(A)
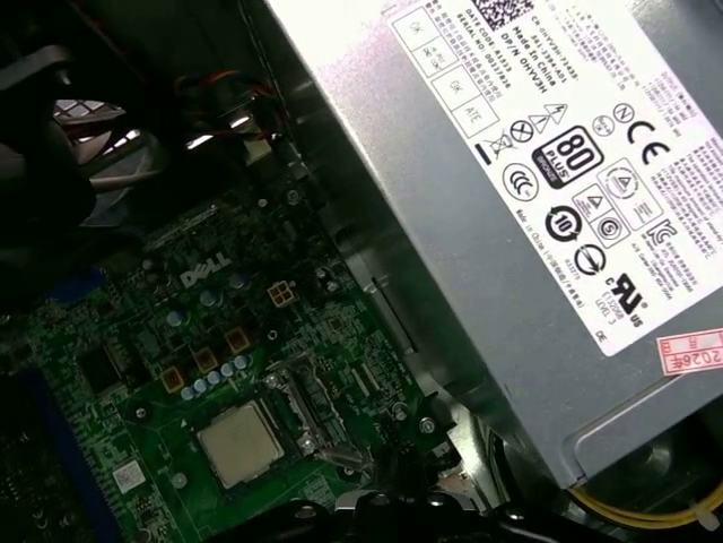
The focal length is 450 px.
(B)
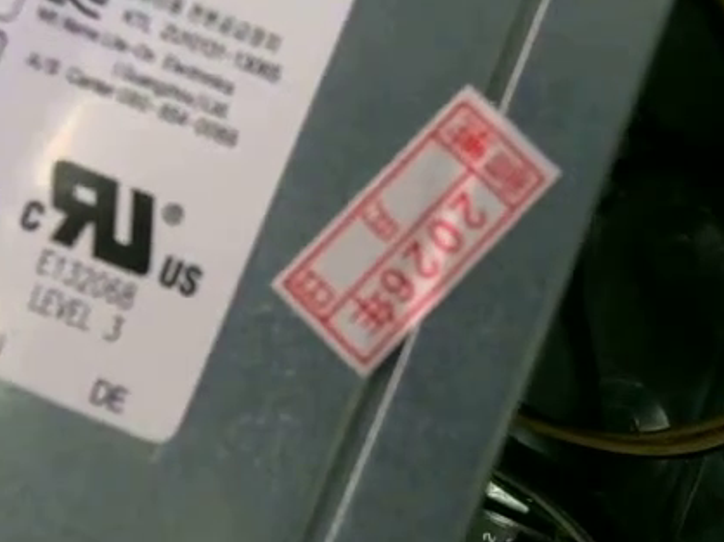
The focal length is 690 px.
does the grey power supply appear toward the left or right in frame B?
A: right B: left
B
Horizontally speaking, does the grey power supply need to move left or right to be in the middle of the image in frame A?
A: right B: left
B
